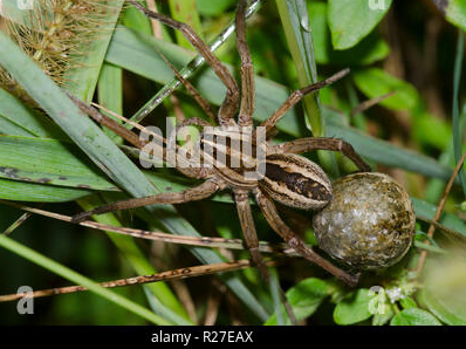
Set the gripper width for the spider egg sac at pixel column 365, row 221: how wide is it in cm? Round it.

Around 1cm across.

